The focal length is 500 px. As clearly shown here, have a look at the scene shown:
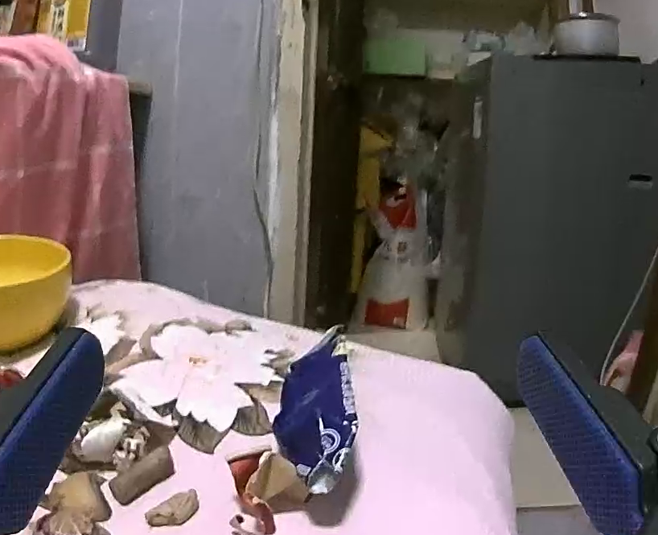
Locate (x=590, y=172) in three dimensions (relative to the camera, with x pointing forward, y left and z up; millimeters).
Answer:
(991, -593, 193)

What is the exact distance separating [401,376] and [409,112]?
4.975 ft

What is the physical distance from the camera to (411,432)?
26.9 cm

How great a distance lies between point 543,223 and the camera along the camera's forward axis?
1.033 metres

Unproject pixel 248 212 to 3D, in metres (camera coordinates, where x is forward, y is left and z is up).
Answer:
(0.756, 0.125, 0.083)

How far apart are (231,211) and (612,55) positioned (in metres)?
0.967

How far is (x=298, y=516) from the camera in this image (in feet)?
0.680

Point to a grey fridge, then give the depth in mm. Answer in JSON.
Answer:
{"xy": [559, 208], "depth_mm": 1020}

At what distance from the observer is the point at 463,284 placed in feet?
3.998

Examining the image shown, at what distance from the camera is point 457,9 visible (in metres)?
1.772

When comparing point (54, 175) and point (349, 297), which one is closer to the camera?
point (54, 175)

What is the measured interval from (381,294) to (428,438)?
1.407 meters

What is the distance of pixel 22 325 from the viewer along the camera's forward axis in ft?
1.049

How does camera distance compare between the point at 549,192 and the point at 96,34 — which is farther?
the point at 549,192

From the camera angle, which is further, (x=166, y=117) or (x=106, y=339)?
(x=166, y=117)

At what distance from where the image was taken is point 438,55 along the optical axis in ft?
6.029

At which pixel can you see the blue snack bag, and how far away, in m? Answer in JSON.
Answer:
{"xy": [318, 417], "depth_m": 0.220}

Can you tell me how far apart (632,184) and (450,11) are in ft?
3.900

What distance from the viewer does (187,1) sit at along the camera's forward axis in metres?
0.676
